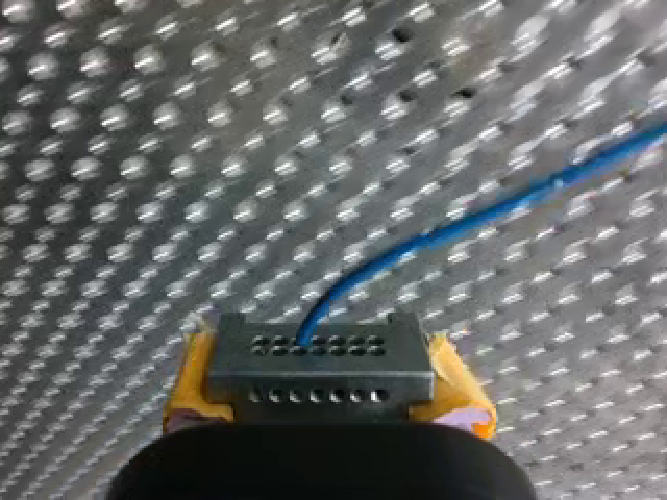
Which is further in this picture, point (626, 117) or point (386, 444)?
point (626, 117)

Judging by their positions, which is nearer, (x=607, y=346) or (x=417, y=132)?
(x=417, y=132)

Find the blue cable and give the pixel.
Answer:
(507, 207)

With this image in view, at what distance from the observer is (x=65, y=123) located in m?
0.228

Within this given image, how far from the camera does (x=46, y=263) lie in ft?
0.890

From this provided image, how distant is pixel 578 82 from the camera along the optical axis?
7.72 inches

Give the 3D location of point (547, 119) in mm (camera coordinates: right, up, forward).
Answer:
(68, 41, 204)

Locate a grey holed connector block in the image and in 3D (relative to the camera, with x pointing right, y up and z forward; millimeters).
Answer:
(322, 361), at (-2, -21, 115)

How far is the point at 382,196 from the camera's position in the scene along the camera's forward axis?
0.229 m

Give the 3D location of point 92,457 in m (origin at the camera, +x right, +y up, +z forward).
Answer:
(-0.140, -0.121, 0.359)

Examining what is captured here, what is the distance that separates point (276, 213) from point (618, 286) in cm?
13.0

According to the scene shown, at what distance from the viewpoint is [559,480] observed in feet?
1.019

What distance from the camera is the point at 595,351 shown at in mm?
258

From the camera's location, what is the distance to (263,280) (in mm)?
260

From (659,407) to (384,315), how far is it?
0.124 meters

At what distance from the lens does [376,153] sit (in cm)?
21.9

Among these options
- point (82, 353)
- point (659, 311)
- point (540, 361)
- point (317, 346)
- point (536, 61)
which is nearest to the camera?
point (317, 346)

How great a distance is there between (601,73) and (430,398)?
128mm

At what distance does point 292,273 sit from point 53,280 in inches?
4.37
